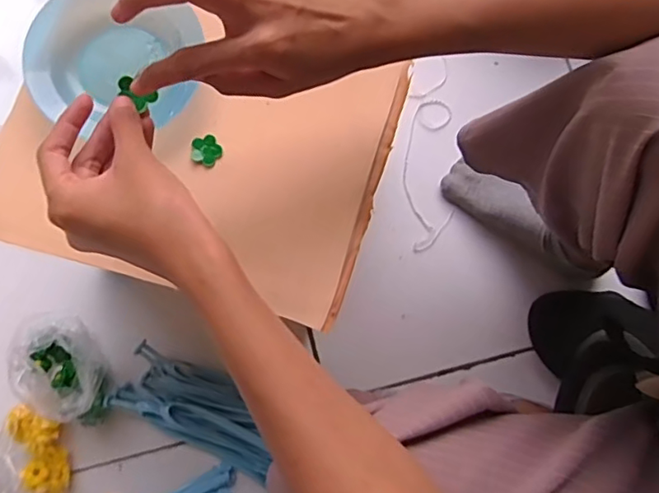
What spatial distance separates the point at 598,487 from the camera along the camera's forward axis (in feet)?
1.244

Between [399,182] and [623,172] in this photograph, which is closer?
[623,172]

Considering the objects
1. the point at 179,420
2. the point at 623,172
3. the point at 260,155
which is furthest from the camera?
the point at 179,420

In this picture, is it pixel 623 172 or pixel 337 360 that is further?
pixel 337 360

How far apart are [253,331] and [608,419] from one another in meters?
0.298

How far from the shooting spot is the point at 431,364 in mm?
651

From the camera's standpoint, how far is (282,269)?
40.8cm

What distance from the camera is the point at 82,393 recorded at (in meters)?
0.581

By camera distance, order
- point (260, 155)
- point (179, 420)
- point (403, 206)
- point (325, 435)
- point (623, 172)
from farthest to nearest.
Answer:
1. point (403, 206)
2. point (179, 420)
3. point (260, 155)
4. point (623, 172)
5. point (325, 435)

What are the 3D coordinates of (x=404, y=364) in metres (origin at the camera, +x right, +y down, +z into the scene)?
(0.084, 0.133, 0.649)

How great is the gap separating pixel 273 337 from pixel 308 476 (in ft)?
0.209

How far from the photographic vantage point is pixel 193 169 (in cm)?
41.5

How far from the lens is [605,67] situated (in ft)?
1.055

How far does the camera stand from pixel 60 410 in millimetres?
560

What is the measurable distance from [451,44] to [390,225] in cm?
34.8

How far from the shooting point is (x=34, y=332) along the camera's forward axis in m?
0.574

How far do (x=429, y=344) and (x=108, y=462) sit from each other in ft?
1.235

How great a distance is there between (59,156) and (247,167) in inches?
5.69

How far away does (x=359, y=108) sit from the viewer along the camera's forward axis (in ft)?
1.386

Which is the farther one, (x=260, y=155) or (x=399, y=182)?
(x=399, y=182)

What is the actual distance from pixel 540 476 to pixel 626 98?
23.0 cm

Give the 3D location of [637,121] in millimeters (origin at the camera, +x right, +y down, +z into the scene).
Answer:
(163, -66, 294)

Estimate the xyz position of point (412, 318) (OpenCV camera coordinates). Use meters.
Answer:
(0.095, 0.083, 0.658)
